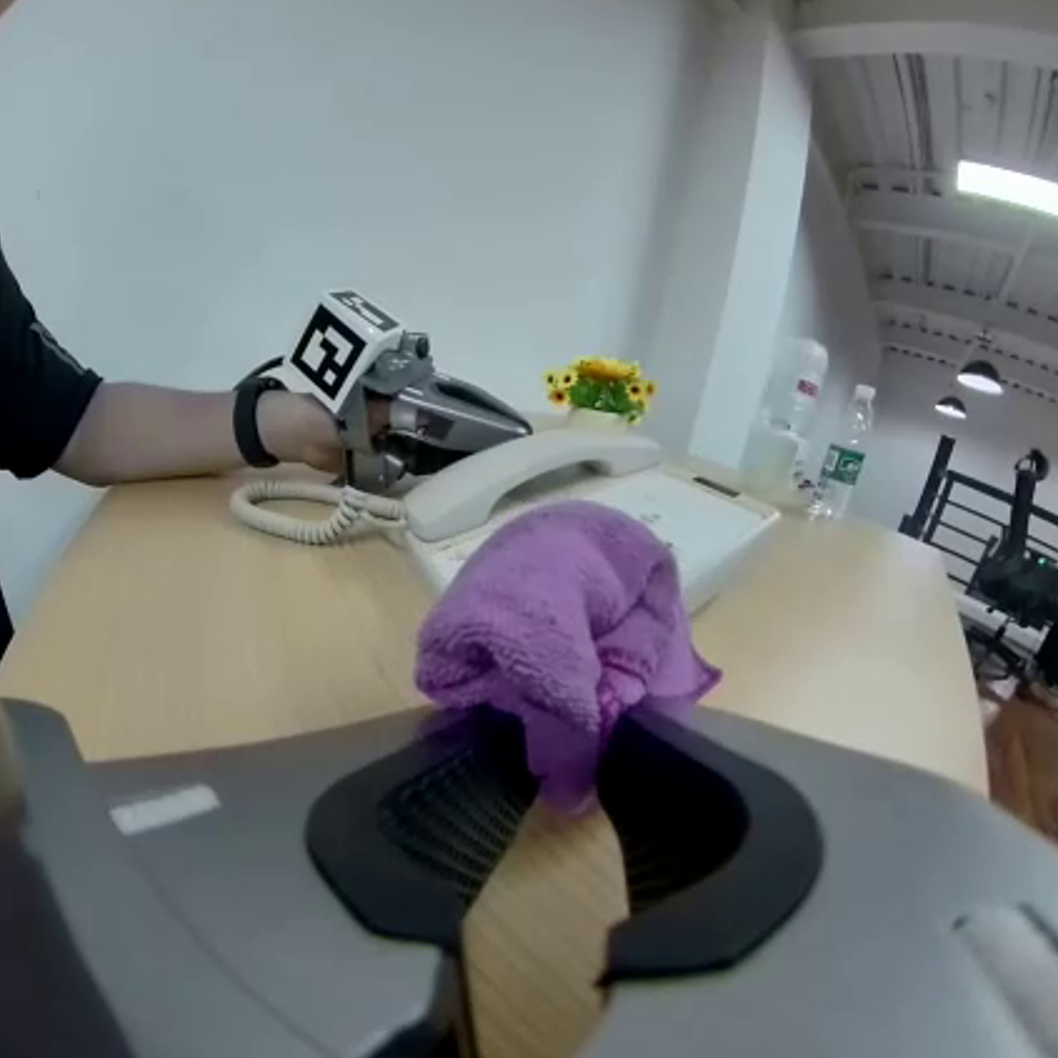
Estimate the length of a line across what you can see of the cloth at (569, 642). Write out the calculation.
Physical size ≈ 5.8 cm
Endpoints: (502, 710), (663, 549)
Size in pixels = √((663 - 502)² + (710 - 549)²) = 228 px
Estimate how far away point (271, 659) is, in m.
0.131
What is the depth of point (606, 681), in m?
0.088
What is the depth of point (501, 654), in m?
0.077
